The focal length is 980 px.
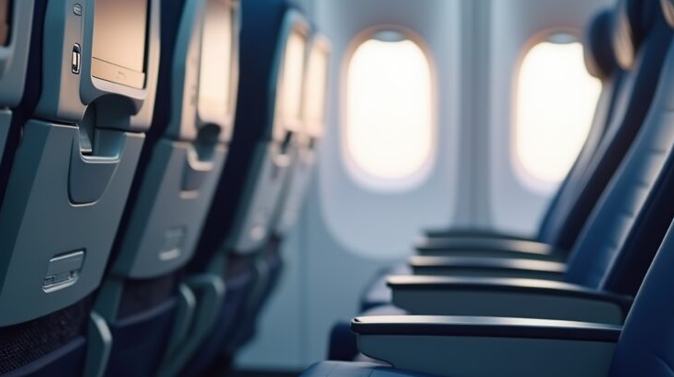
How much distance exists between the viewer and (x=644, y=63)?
2741 mm

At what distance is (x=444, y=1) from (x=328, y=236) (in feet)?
4.68

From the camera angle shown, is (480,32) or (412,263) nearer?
(412,263)

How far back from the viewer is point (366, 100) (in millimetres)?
5587

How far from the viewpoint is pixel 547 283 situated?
2.14 metres

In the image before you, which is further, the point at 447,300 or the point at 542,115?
the point at 542,115

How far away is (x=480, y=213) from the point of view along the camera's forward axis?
17.6 feet

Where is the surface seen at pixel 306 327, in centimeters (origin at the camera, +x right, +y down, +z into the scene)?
(-17, 77, 539)

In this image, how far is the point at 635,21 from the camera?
284 centimetres

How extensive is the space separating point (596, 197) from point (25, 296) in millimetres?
2035

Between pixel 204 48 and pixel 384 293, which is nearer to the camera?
pixel 204 48

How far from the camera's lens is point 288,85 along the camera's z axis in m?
3.48

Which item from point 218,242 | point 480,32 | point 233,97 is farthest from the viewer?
point 480,32

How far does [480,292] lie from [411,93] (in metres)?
3.53

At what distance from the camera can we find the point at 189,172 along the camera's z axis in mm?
2260

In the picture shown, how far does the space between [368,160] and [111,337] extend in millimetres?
3740

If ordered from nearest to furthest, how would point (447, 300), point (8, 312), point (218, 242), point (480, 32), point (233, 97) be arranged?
1. point (8, 312)
2. point (447, 300)
3. point (233, 97)
4. point (218, 242)
5. point (480, 32)

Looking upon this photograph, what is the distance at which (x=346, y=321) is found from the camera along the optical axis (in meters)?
2.34

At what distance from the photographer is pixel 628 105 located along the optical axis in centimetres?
276

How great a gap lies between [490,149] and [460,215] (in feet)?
1.29

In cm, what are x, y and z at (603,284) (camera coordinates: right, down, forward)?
(56, 20, 203)

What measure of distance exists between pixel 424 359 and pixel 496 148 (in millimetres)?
3828

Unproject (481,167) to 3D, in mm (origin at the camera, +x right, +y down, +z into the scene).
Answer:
(795, -116, 5329)
